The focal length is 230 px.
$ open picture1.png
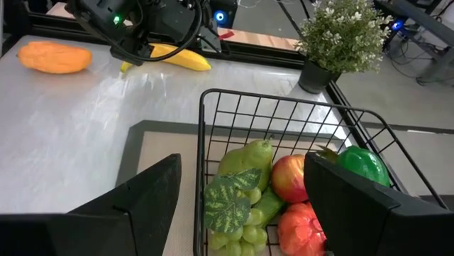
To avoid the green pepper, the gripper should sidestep left.
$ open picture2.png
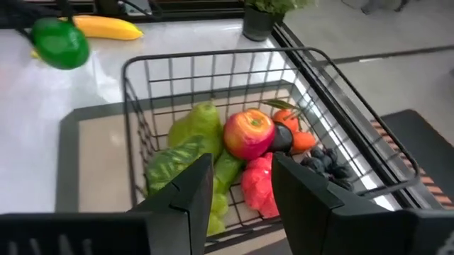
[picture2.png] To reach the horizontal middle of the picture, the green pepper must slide right.
